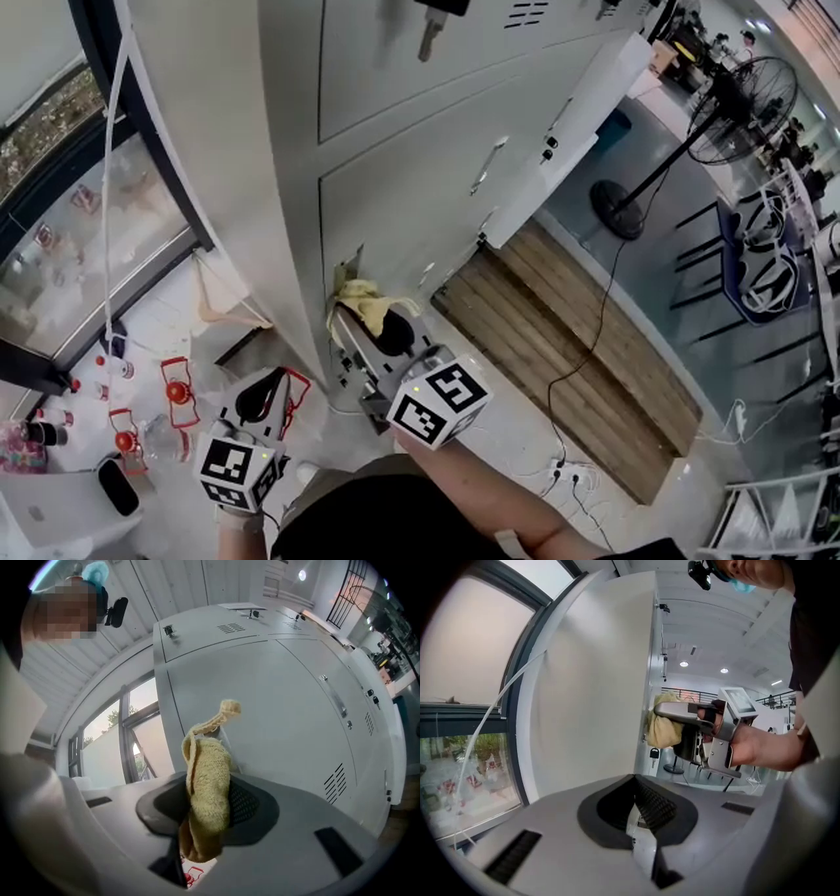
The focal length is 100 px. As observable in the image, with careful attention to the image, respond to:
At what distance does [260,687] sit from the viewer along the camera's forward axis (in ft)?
0.495

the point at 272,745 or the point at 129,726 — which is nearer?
the point at 272,745

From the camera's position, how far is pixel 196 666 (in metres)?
0.182

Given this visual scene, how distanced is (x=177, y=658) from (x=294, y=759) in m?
0.295

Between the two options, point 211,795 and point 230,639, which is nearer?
point 211,795

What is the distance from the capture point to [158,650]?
0.737ft

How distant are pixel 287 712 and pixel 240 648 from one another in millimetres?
168

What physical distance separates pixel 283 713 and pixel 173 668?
0.731 feet

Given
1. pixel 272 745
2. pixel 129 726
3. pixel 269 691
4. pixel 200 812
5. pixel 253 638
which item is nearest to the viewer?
pixel 200 812

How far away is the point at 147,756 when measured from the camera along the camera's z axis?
105.0 cm

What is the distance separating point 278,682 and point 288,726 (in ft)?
0.265

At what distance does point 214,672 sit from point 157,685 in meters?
0.116

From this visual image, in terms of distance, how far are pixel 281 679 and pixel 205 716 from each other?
156 mm

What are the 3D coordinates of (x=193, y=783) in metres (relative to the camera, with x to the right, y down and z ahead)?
(-0.014, 0.049, 0.076)

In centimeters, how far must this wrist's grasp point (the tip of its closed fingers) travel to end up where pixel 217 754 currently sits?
4.1

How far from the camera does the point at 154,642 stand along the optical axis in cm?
24.9

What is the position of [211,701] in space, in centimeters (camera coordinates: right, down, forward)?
(0.3, -3.9, 15.4)

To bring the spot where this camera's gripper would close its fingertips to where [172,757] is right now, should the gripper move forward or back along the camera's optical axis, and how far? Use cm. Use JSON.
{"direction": "forward", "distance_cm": 2.9}

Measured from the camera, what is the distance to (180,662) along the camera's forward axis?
0.192m

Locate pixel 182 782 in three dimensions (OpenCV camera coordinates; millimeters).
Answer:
(-23, 47, 75)

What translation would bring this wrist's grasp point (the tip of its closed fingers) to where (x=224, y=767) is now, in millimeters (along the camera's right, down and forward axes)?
(20, -18, -26)

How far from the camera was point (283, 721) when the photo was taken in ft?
0.427

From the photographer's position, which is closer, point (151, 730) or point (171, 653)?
point (171, 653)

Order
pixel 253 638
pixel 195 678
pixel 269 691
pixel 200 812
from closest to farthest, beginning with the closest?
pixel 200 812
pixel 269 691
pixel 195 678
pixel 253 638

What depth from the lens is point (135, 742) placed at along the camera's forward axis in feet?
3.587

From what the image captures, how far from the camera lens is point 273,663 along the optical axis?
0.164m

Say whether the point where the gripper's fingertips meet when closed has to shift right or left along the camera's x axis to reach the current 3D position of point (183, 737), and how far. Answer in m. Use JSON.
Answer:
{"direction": "left", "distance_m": 0.031}
